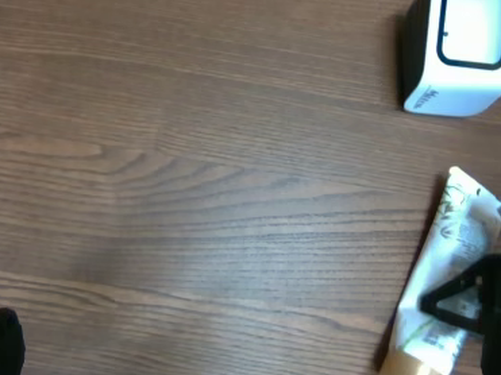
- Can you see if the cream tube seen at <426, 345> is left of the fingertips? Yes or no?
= no
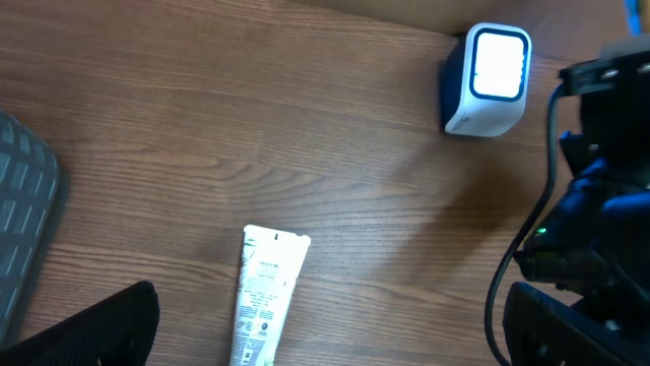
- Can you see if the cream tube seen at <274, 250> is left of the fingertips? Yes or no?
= yes
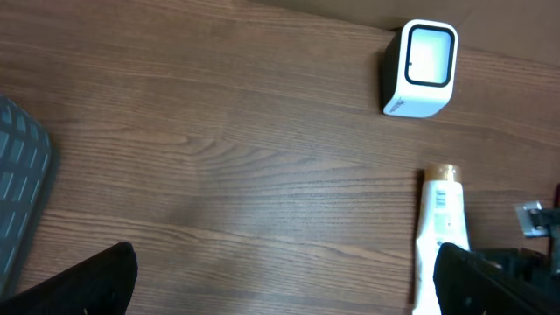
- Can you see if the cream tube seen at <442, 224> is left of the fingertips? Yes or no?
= no
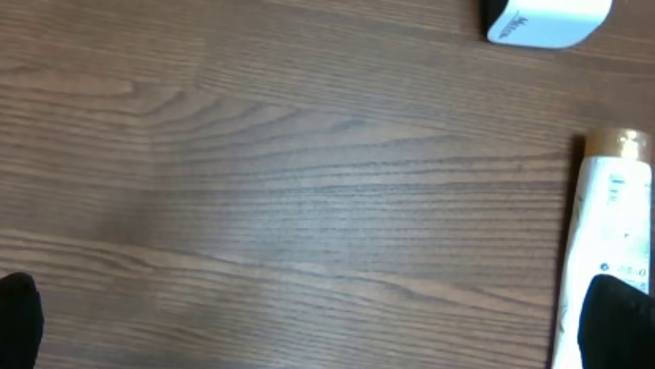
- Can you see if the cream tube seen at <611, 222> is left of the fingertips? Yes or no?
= no
